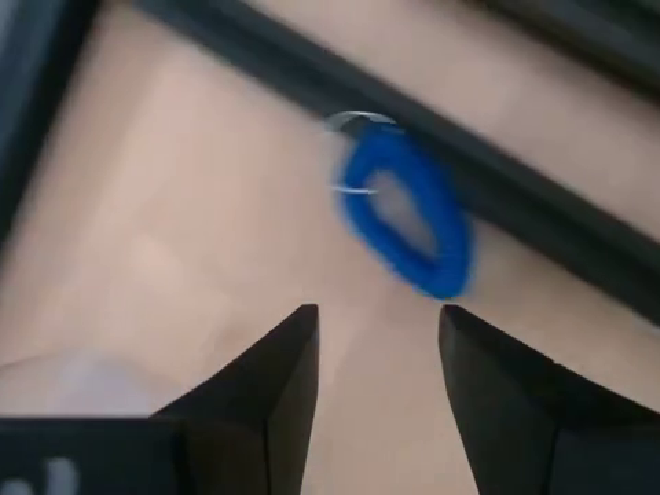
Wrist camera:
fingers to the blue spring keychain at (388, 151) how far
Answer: ~5.0 cm
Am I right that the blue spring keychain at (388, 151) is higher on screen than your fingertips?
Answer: yes
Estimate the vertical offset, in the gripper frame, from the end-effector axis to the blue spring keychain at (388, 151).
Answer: 3.7 cm up
